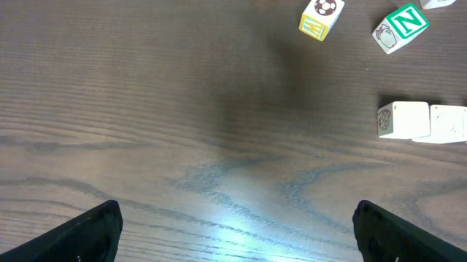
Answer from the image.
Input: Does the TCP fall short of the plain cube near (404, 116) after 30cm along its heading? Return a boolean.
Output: False
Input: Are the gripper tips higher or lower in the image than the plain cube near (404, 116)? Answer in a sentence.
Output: The gripper tips are lower in the image.
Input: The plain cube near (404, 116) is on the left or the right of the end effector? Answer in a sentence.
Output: In the photo, the plain cube near (404, 116) is found to the right of the gripper.
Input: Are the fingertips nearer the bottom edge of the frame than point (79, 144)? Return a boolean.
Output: True.
